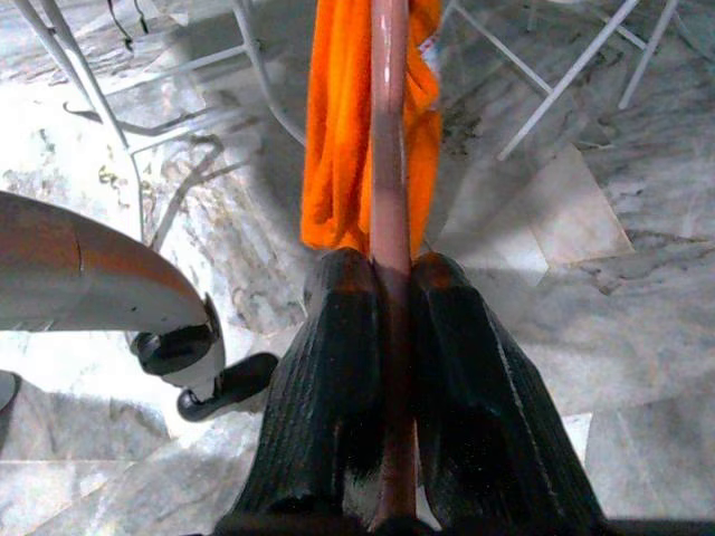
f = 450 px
| the spot at (x=27, y=459) range from camera | 771 mm. |
| line length the spot at (x=388, y=140) to the spot at (x=19, y=212) | 321 mm. |
| the spot at (x=618, y=308) camera distance | 879 mm. |
| the spot at (x=121, y=407) depth estimate | 806 mm. |
| depth at the spot at (x=56, y=360) | 854 mm. |
| viewer distance to the spot at (x=388, y=140) | 97 mm. |
